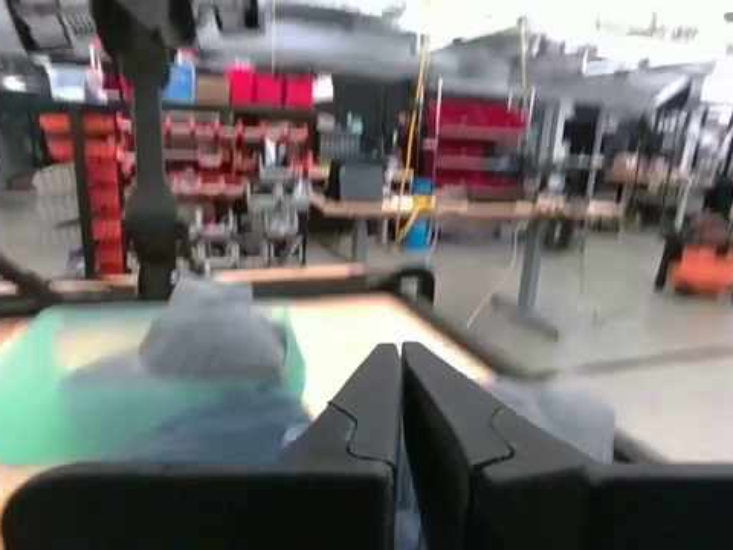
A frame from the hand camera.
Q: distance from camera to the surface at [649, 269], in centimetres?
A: ~427.9 cm
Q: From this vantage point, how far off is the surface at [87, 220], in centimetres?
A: ~228.3 cm
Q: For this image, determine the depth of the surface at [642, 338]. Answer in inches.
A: ~111.1 in
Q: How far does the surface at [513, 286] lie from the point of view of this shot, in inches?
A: ~137.1 in
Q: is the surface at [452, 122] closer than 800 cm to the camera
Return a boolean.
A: true
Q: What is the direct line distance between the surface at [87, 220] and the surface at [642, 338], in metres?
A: ~2.967 m
